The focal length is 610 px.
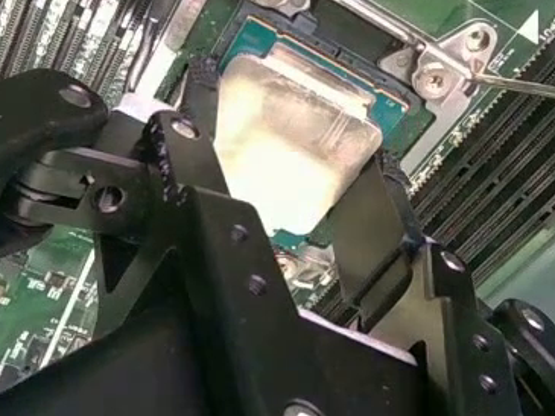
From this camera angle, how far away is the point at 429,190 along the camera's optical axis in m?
0.170

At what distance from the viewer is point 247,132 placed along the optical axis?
14.3cm

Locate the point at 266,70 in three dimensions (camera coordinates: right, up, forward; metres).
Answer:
(-0.002, 0.031, 0.136)

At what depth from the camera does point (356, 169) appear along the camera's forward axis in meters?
0.151

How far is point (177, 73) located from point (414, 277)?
0.073 metres

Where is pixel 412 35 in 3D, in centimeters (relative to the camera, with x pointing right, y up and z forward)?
(3.1, 4.0, 13.9)

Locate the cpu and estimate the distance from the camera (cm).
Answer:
(286,131), 14.4 cm

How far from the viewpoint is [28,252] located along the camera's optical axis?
0.592 feet

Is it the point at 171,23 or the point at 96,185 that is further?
the point at 171,23

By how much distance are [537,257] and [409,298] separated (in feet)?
0.292

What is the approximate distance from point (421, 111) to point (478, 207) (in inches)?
1.47

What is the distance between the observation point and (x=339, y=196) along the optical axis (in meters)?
0.156

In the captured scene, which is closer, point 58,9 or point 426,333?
point 426,333

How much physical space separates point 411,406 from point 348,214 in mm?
71

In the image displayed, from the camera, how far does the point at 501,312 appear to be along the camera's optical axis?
118 mm

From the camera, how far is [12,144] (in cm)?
8.4

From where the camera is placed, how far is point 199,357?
72 millimetres

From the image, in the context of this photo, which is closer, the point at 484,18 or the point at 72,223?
the point at 72,223
